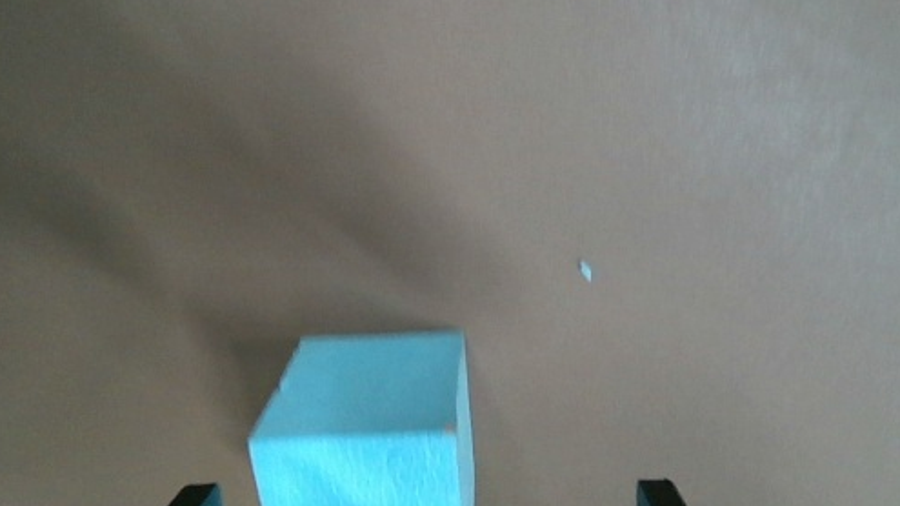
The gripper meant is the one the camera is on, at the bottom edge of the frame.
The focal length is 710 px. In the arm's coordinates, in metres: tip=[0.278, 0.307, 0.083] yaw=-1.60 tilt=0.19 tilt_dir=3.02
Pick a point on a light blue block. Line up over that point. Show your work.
Light blue block: pixel (359, 443)
Where the gripper would land: (440, 419)
Gap right in the picture ≈ -0.022 m
Gap up in the picture ≈ -0.002 m
Picture right, in the arm's axes = (cos(yaw), sin(yaw)) = (cos(-1.60), sin(-1.60)) = (-0.029, -1.000)
Picture up, in the arm's axes = (-sin(yaw), cos(yaw)) = (1.000, -0.029)
Move = gap right · picture right + gap up · picture up = -0.022 · (-0.029, -1.000) + (-0.002) · (1.000, -0.029) = (-0.001, 0.022) m
New position = tip + move = (0.278, 0.307) + (-0.001, 0.022) = (0.277, 0.329) m
Length of the move = √((-0.001)² + 0.022²) = 0.022 m
Lined up already (within 0.02 m)? 0.022 ≥ 0.02, so no
